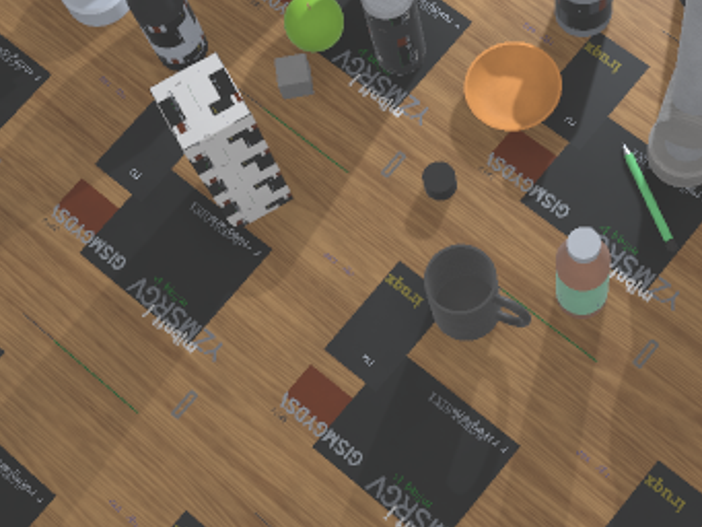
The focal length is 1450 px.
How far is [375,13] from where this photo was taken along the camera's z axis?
1.409 meters

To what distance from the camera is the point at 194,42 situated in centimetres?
153.0

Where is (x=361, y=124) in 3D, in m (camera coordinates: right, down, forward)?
(0.011, -0.146, 1.520)

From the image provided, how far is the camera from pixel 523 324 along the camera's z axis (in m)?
1.379

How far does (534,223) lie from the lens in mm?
1460

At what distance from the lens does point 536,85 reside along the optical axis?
1502 mm

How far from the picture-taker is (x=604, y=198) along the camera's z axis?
4.782 feet

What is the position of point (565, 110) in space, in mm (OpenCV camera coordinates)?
(222, -159, 1493)

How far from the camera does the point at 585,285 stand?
1317mm

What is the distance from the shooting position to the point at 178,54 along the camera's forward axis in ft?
5.020

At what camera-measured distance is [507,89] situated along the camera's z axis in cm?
150.5
